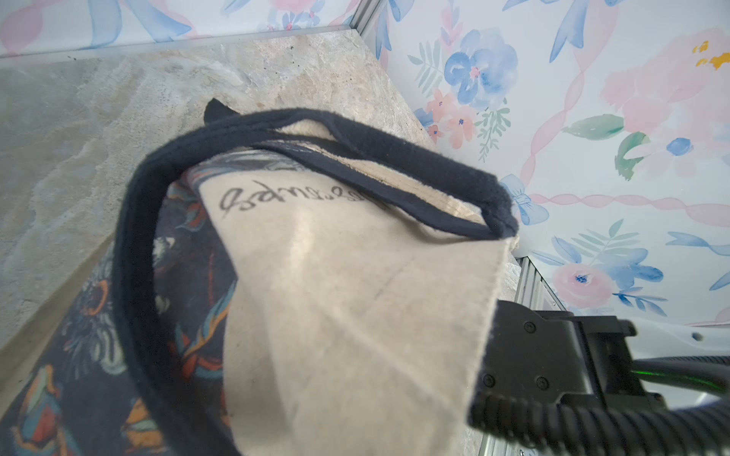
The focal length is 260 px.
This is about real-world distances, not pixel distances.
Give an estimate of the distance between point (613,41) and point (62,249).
77.7 centimeters
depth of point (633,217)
52.8 centimeters
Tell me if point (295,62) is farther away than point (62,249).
yes
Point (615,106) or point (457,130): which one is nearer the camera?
point (615,106)
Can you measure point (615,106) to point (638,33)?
10.3 centimeters
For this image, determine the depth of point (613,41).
42.8 centimeters
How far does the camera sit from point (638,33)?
41.0 centimeters
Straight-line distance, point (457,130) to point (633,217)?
40.1 centimeters
